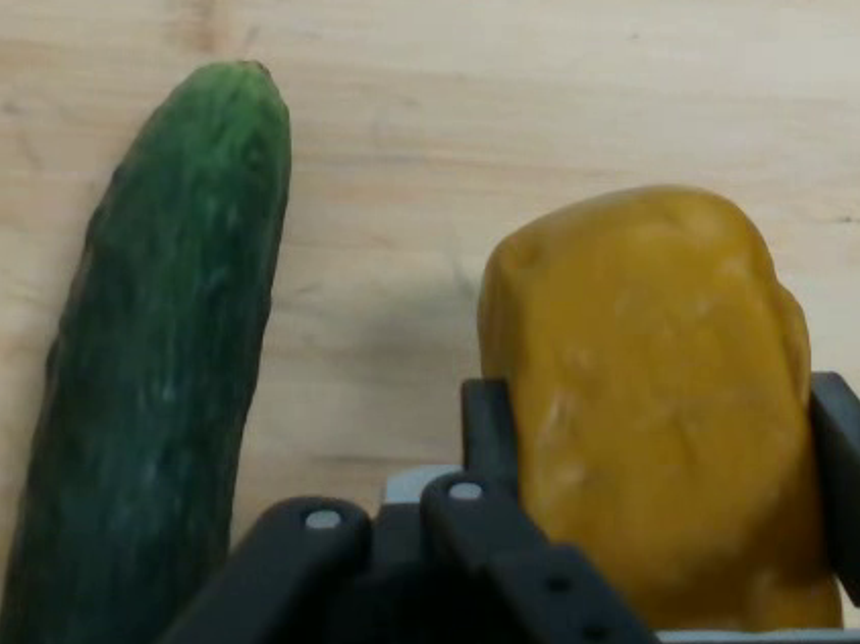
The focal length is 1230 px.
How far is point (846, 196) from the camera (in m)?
0.30
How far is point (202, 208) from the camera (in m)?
0.24
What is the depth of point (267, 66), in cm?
29.9
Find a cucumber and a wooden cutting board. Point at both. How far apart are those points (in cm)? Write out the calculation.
Cucumber: at (151, 371), depth ≈ 22.9 cm
Wooden cutting board: at (477, 76), depth ≈ 30.5 cm
Offset in the image plane ≈ 9.3 cm
Depth offset = 30.5 - 22.9 = 7.6 cm
Total distance = sqrt(offset in the image plane^2 + depth offset^2) = sqrt(9.3^2 + 7.6^2) = 12.0 cm
